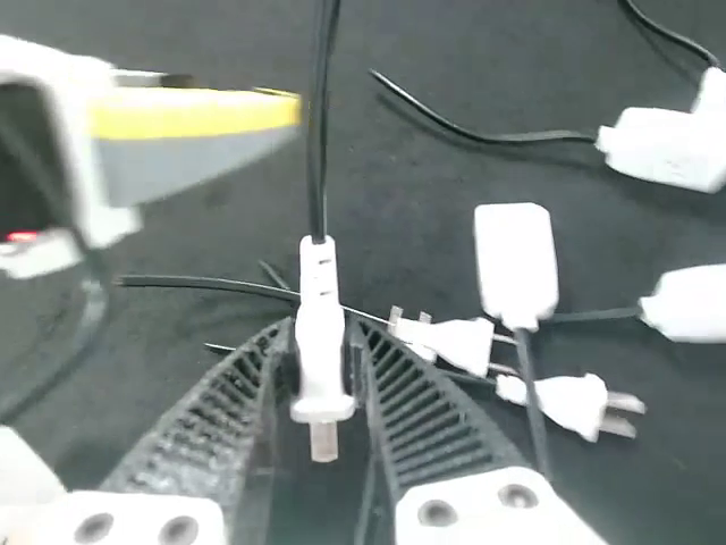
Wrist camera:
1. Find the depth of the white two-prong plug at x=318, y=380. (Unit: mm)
125 mm
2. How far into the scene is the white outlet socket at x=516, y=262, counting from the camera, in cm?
22.3 cm
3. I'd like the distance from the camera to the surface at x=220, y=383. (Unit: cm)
10.3 cm
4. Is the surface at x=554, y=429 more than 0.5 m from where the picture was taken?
No
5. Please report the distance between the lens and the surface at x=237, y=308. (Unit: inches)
9.9 in
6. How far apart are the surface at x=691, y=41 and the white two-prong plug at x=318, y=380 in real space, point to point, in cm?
29.8 cm
